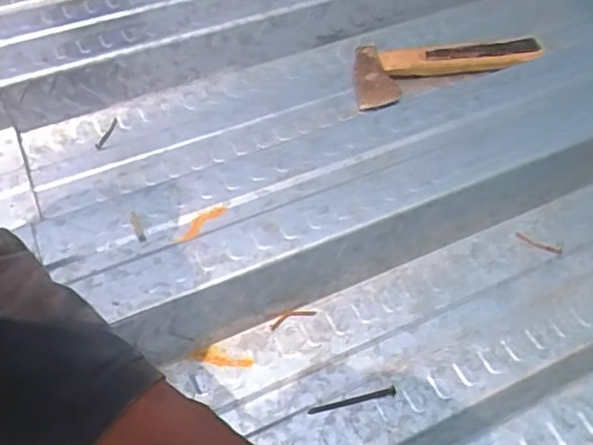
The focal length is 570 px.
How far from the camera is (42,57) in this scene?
0.644m

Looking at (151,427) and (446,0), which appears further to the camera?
(446,0)

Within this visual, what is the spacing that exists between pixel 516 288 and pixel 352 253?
16.1 cm

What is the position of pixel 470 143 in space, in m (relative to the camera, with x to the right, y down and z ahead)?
(0.177, -0.081, 0.585)

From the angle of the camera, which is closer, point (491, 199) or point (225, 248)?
point (225, 248)

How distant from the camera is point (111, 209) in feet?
1.758

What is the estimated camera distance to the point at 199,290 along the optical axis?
0.487m

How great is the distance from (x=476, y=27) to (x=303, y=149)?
0.384m

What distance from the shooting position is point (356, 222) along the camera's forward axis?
52.5cm

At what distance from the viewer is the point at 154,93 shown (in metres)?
0.679

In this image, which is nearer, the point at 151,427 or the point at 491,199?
the point at 151,427

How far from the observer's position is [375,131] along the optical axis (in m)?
0.585

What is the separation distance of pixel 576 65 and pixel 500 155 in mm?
165

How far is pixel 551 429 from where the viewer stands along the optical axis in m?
0.418

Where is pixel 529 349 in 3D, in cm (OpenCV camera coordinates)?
(20.7, 11.3, 51.1)

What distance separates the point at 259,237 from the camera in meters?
0.516

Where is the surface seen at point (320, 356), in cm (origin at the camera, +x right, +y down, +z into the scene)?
(2.1, 11.8, 50.3)

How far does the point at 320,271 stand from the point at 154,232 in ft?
0.509

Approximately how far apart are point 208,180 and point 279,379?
0.197 meters

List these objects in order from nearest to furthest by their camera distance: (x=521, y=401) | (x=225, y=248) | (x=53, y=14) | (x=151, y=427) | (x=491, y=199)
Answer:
(x=151, y=427), (x=521, y=401), (x=225, y=248), (x=491, y=199), (x=53, y=14)

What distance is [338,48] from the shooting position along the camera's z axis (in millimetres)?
729

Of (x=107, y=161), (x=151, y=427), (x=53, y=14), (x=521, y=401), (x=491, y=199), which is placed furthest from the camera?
(x=53, y=14)

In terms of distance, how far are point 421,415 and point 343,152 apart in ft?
0.837
